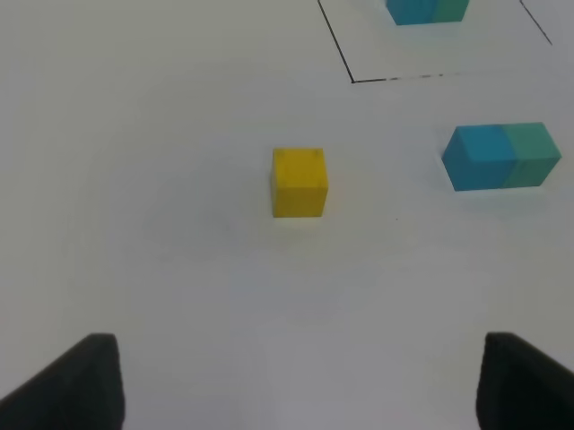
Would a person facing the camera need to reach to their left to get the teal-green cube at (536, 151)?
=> yes
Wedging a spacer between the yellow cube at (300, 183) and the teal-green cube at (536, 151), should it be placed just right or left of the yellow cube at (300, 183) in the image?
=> right
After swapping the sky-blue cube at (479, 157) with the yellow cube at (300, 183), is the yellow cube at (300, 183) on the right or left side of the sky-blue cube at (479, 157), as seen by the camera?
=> right
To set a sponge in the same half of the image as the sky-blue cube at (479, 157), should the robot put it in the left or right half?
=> right
